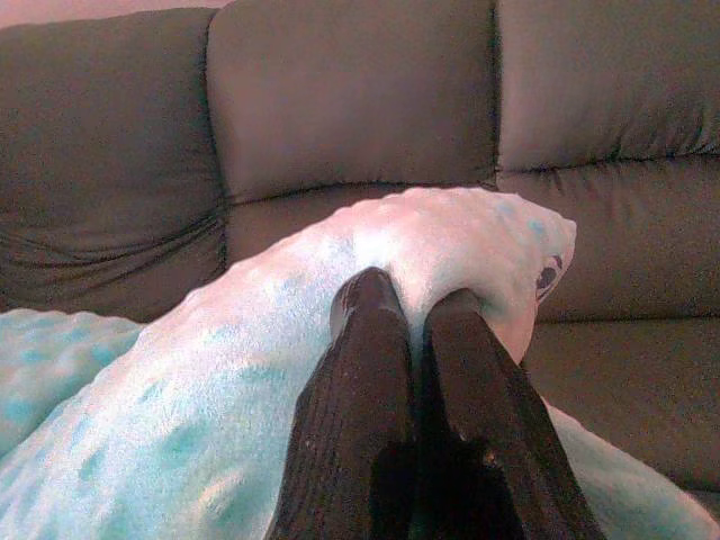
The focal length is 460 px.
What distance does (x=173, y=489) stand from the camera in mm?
78

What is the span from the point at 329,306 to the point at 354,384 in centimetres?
4.9

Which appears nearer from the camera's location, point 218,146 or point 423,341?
point 423,341

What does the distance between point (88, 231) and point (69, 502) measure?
3.022 ft

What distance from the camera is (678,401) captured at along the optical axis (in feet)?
2.00

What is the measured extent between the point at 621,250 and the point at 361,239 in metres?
0.75

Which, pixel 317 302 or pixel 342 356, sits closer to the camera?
pixel 342 356

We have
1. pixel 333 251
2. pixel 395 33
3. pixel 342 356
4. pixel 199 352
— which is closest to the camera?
pixel 342 356

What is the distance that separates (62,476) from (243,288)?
58 mm

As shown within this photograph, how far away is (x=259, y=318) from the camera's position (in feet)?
0.37

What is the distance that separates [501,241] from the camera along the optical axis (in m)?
0.13

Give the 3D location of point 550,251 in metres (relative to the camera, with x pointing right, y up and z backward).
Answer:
(0.065, 0.006, -0.160)

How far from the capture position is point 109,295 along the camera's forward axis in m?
0.89

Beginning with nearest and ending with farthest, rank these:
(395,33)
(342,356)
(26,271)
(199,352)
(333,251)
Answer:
(342,356) → (199,352) → (333,251) → (395,33) → (26,271)

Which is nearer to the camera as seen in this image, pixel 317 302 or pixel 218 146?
pixel 317 302

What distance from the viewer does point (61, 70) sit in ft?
2.71

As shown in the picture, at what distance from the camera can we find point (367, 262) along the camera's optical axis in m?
0.12

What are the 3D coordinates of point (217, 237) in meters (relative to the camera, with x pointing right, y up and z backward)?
(-0.295, 0.061, -0.925)

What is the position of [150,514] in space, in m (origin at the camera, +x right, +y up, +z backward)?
(-0.036, -0.041, -0.076)

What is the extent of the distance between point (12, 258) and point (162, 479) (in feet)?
3.47

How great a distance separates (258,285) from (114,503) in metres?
0.06

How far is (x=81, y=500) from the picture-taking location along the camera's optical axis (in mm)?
85

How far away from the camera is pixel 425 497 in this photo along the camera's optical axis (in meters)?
0.07
